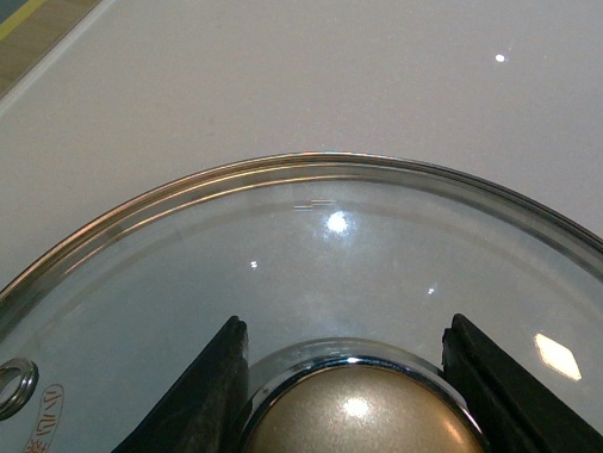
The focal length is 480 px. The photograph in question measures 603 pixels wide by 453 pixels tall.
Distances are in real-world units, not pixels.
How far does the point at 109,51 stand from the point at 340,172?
5.80 inches

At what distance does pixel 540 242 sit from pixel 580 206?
3.7cm

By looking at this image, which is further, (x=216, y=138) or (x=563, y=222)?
(x=216, y=138)

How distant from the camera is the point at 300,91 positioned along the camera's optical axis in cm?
23.5

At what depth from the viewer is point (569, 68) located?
246mm

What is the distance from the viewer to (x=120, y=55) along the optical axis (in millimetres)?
246

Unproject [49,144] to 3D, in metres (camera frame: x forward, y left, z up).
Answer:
(0.211, 0.113, 0.036)

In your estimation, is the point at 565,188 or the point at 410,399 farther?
the point at 565,188

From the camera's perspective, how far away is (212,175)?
18.0cm

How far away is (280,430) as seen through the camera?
0.074 m

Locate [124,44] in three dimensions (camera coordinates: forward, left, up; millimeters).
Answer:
(251, 94, 96)

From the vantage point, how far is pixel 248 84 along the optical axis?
23.7 cm

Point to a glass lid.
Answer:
(279, 237)

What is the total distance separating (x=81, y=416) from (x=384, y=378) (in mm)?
109

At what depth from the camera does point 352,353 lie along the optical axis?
0.082 m

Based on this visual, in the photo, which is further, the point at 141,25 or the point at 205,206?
the point at 141,25

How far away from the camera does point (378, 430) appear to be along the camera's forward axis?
0.074 m

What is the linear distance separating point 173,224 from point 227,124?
0.065 meters
